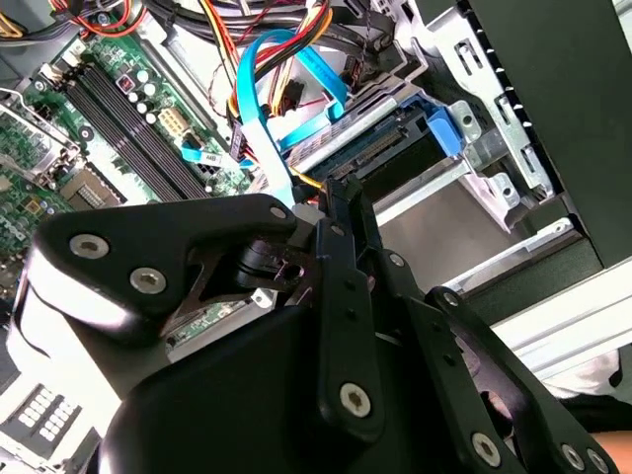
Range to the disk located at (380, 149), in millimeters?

163

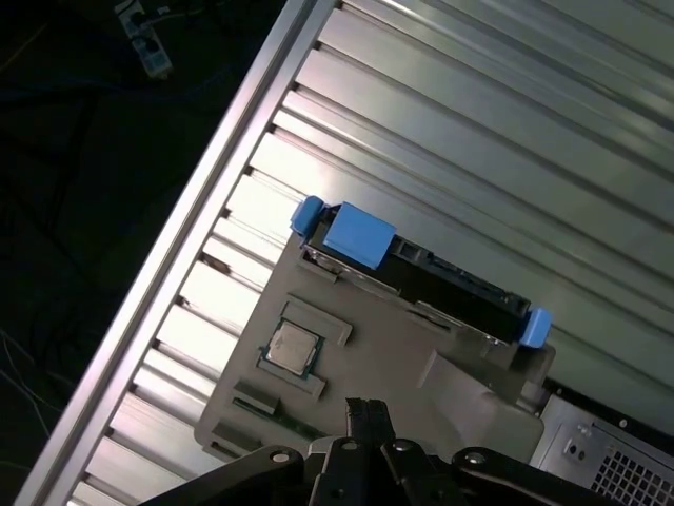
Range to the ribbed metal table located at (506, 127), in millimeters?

343

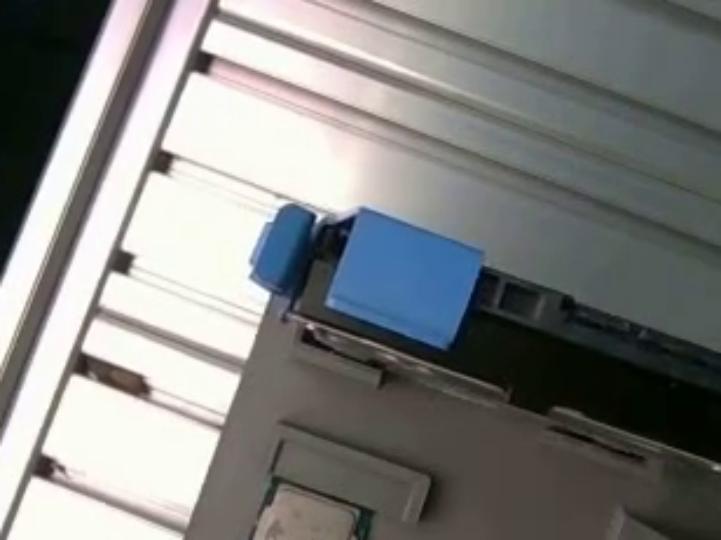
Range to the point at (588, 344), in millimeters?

180

